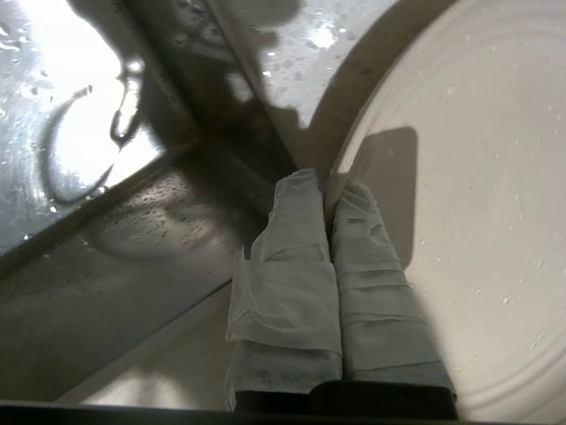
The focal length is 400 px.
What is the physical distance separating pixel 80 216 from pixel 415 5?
293mm

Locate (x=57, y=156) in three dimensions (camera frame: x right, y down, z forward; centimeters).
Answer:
(-18.0, -4.5, 32.2)

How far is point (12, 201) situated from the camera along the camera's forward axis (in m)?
0.32

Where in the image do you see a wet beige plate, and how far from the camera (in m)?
[520, 191], 0.179 m

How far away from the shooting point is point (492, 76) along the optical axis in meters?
0.16

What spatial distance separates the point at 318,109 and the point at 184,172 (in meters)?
0.20

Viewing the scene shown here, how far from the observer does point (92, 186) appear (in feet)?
1.09

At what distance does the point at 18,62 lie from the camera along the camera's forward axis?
30.0cm

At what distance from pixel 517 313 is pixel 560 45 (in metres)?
0.12

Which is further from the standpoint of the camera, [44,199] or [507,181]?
[44,199]

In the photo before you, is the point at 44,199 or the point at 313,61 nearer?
the point at 313,61

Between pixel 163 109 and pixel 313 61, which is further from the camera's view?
pixel 163 109

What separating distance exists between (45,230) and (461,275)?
12.34 inches

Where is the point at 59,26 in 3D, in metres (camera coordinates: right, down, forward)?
(-0.168, -0.140, 0.301)

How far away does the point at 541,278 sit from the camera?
0.19 meters

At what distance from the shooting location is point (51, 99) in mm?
312

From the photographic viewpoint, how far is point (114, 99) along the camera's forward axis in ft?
1.07

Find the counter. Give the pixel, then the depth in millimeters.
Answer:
[294, 41], 152 millimeters

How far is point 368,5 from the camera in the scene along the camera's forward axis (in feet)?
0.52
